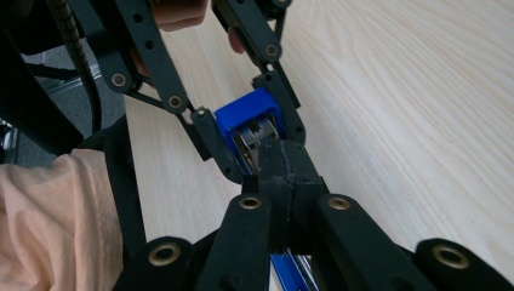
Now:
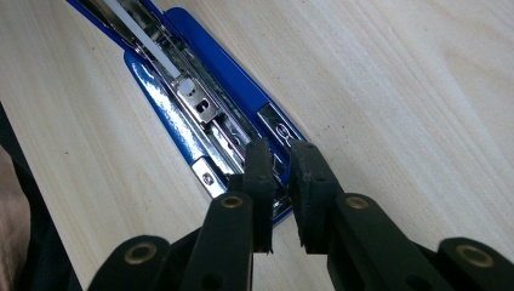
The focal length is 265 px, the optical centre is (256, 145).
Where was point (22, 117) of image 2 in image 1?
[154, 217]
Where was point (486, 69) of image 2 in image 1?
out of view
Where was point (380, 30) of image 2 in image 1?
[437, 215]
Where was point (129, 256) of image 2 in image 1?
on the gripper
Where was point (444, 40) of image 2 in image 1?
[488, 234]
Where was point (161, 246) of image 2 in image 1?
on the gripper
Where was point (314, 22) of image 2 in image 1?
[387, 197]
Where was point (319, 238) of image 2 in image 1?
on the gripper
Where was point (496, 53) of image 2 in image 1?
out of view
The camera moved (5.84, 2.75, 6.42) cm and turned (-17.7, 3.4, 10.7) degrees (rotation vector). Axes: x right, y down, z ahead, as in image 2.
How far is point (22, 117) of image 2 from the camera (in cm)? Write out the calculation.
Same point in image 1: (154, 217)
Lens distortion: small
With the camera's turn undone = (154, 217) rotated by (17.7, -3.4, -10.7) degrees = (148, 153)
Disparity in x = 148 - 22 = 126 px
Pixels from centre = 148 - 256 = -108 px
Depth = (focal length * move right - pixels from centre * move ahead) / disparity = (265 * 5.84 - (-108) * 6.42) / 126 = (1547.6 - (-693.36)) / 126 = 2240.96 / 126 = 17.8 cm
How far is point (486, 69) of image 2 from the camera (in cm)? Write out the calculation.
Same point in image 1: out of view, so can't triangulate
Depth by eye: about 13.2 cm
